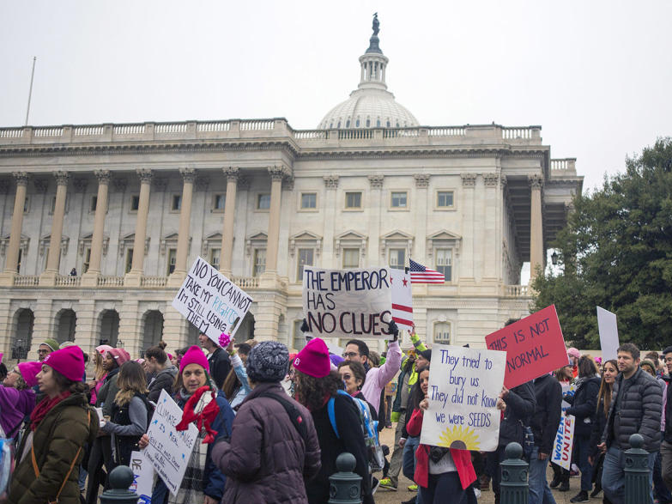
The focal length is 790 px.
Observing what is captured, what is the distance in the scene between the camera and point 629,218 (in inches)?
1487

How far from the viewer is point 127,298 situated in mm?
54463

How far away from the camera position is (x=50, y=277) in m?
56.7

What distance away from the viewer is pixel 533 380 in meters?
9.97

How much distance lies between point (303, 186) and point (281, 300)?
8471 millimetres

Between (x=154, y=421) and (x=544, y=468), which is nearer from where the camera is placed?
(x=154, y=421)

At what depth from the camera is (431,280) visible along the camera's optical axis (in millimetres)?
24930

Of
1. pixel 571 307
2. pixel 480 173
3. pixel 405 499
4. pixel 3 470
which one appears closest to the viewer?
pixel 3 470

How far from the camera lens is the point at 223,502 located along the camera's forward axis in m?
5.71

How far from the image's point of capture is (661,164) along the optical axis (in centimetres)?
3972

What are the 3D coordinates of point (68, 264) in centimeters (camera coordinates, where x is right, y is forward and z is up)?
(-1956, 5852, -94)

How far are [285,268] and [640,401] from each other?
151ft

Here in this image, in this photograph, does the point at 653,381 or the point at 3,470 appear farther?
the point at 653,381

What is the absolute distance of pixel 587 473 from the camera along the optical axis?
494 inches

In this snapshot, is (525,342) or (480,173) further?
(480,173)

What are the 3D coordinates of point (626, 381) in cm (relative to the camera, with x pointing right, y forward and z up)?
(347, 934, -155)

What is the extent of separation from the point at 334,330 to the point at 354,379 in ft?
7.31

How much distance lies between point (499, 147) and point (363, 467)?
47576mm

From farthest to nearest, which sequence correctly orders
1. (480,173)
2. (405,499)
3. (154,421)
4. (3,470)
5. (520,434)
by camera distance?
1. (480,173)
2. (405,499)
3. (520,434)
4. (154,421)
5. (3,470)

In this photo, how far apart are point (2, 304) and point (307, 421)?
56.6 meters

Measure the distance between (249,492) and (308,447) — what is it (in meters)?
0.62

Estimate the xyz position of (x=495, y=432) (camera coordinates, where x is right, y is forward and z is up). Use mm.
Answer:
(1638, 8068, -1850)

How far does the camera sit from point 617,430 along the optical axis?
359 inches
